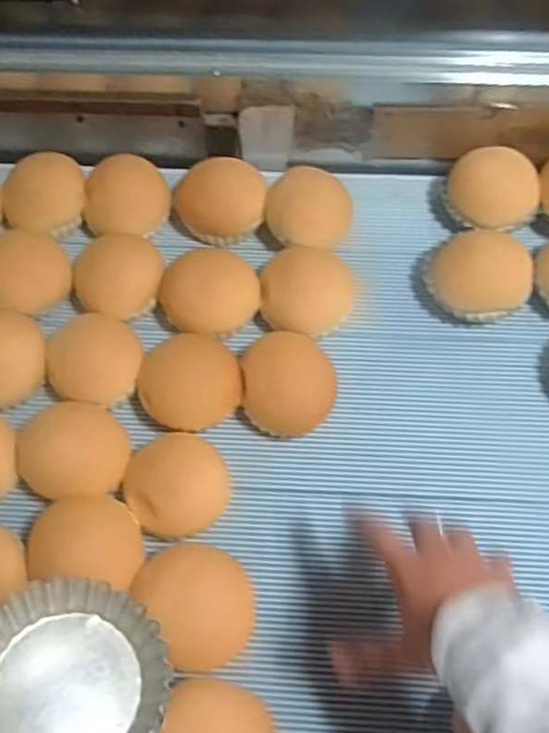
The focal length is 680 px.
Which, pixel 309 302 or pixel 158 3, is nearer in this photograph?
pixel 309 302

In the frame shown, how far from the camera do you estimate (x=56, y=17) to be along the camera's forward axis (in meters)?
0.804

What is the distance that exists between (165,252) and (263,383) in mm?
200

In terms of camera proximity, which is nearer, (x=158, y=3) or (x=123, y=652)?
(x=123, y=652)

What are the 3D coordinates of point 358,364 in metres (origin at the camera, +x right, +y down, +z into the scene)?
(0.080, -0.002, 0.663)

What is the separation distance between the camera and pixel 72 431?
1.886ft

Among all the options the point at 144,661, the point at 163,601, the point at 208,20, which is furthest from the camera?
the point at 208,20

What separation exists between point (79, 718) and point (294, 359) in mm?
344

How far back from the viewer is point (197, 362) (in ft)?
1.946

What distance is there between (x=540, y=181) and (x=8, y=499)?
1.951 ft

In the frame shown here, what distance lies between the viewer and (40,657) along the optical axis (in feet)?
1.169

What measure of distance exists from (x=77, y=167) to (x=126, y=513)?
370 millimetres

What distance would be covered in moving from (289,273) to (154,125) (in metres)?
0.243

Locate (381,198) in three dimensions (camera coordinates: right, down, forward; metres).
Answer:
(0.113, -0.179, 0.737)

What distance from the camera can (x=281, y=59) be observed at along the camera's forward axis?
667 mm

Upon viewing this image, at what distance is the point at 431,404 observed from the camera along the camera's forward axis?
652mm

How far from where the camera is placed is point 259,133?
2.357 feet

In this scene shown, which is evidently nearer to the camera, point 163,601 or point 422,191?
point 163,601

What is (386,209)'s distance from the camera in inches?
28.69

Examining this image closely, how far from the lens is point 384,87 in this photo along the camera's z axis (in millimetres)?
690

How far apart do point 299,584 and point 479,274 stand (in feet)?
1.088

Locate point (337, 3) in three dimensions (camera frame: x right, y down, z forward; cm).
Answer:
(7.5, -42.9, 82.1)

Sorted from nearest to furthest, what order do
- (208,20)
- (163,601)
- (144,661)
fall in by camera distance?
(144,661) < (163,601) < (208,20)
